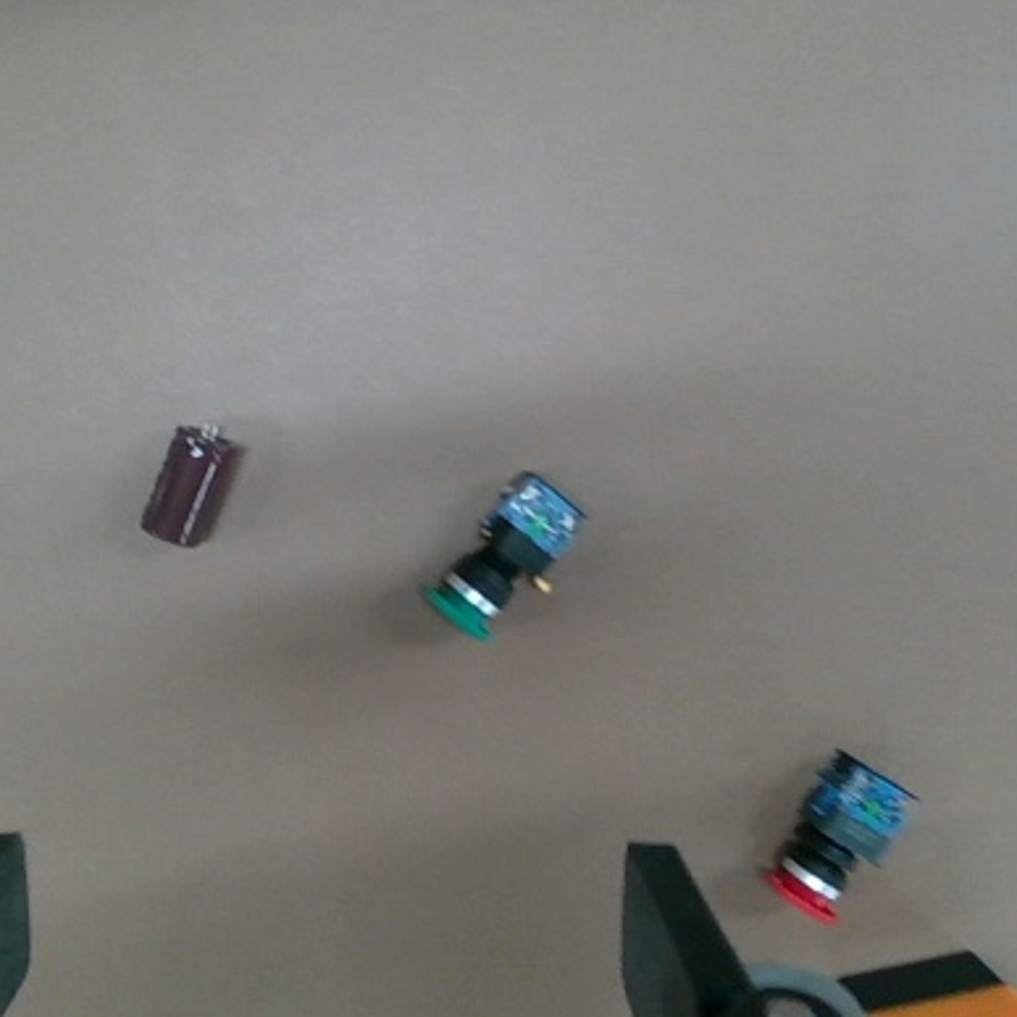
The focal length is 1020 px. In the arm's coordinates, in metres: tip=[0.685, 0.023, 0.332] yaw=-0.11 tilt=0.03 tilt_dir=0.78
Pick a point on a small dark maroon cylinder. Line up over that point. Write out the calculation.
Small dark maroon cylinder: pixel (193, 487)
Going straight down, the gripper lands at: (360, 550)
Gap right in the image ≈ -0.076 m
Gap up in the image ≈ 0.034 m
Image right, in the arm's axes = (cos(yaw), sin(yaw)) = (cos(-0.11), sin(-0.11)) = (0.994, -0.110)
Image up, in the arm's axes = (-sin(yaw), cos(yaw)) = (0.110, 0.994)
Move = gap right · image right + gap up · image up = -0.076 · (0.994, -0.110) + 0.034 · (0.110, 0.994) = (-0.072, 0.042) m
New position = tip + move = (0.685, 0.023) + (-0.072, 0.042) = (0.613, 0.065) m
Length of the move = √((-0.072)² + 0.042²) = 0.083 m
Lined up before moving (within 0.02 m)? 0.083 ≥ 0.02, so no
